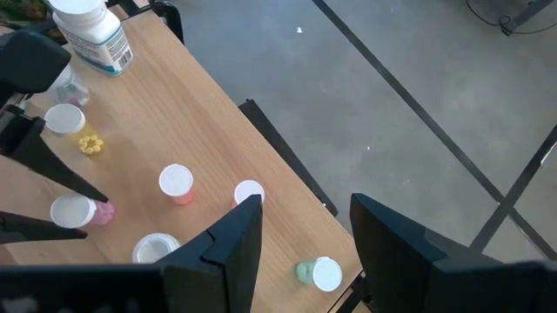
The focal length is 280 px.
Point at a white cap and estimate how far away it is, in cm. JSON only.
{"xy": [72, 208], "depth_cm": 21.3}
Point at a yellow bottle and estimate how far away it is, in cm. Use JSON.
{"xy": [64, 117], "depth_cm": 22.6}
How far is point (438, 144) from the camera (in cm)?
172.0
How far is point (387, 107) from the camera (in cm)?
171.0
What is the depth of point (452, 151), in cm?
173.4
